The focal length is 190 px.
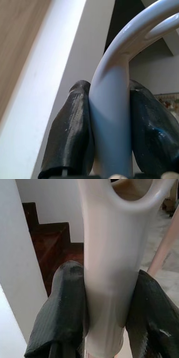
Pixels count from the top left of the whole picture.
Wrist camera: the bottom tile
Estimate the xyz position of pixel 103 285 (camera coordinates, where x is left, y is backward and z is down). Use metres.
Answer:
(-0.005, -0.069, 0.006)

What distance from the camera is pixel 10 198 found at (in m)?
0.365

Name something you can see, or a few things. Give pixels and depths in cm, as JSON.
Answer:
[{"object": "broom handle", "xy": [119, 242], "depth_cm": 5.9}]

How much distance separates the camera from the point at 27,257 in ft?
1.441

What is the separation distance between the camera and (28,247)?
0.443 meters

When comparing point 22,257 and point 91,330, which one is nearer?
point 91,330

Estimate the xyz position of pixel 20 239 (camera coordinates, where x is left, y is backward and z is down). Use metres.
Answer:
(0.149, -0.405, -0.063)

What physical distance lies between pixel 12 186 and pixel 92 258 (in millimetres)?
379

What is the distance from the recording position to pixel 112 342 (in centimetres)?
9.6

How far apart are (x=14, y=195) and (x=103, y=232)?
1.250ft

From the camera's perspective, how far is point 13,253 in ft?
1.252

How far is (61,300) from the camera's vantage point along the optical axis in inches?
2.59

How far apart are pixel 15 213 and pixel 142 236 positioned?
0.381 meters

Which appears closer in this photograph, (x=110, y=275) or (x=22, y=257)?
(x=110, y=275)

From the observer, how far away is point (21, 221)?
0.409 meters

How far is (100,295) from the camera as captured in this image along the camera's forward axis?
0.238 feet

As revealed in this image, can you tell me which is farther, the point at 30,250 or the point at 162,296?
the point at 30,250

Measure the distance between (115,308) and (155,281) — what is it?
0.066 feet
